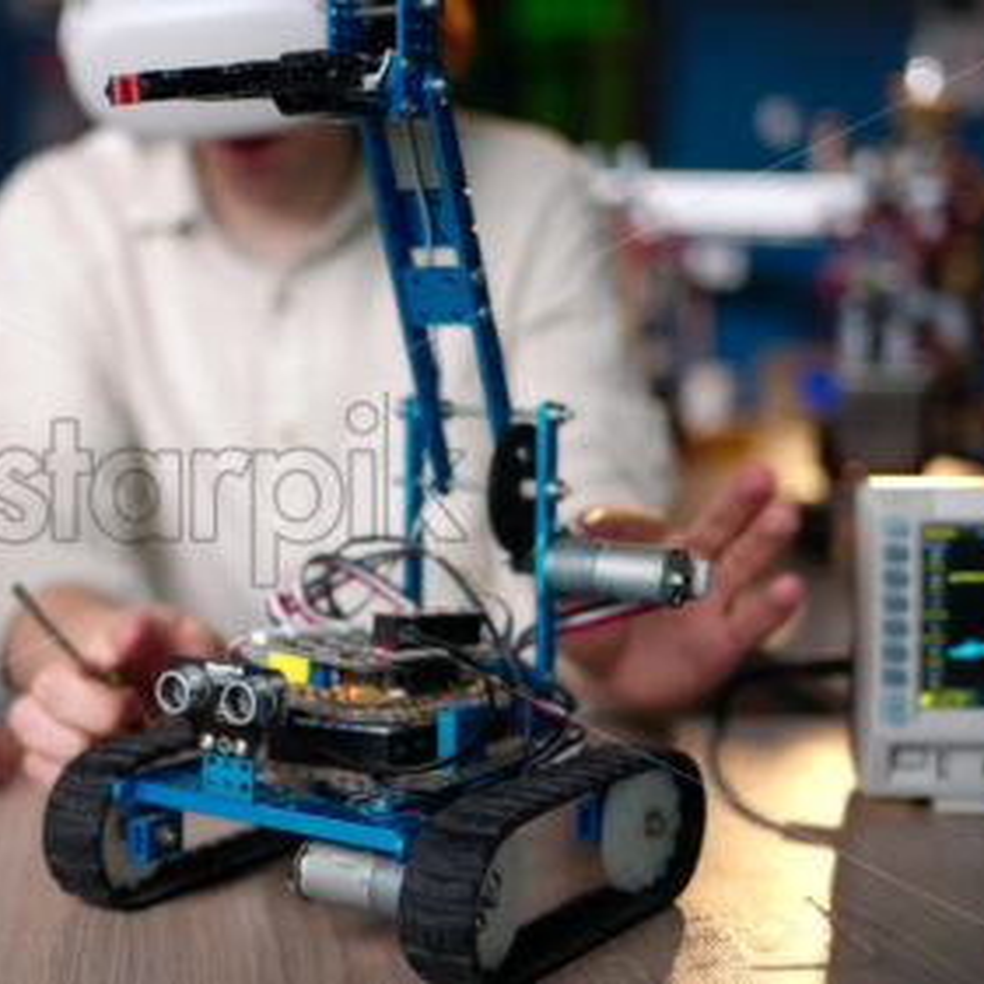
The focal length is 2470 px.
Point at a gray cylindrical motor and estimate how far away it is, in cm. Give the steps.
Position in the image: (625, 572)
Edge pixels: (544, 565), (709, 579)
Size in the image = sqrt((709 - 544)^2 + (579 - 565)^2) = 166 px
Actual size ≈ 7.1 cm
Distance = focal length * actual size / size in the image = 2470 * 7.1 / 166 = 105.6 cm
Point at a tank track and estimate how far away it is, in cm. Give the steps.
Position in the image: (96, 814)
Edge pixels: (50, 803), (292, 845)
Size in the image = sqrt((292 - 50)^2 + (845 - 803)^2) = 246 px
Actual size ≈ 10.9 cm
Distance = focal length * actual size / size in the image = 2470 * 10.9 / 246 = 109.4 cm
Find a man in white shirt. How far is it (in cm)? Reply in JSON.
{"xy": [285, 418], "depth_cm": 159.7}
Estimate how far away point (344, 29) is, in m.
1.054
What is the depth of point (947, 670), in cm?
123.4
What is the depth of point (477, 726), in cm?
107.2
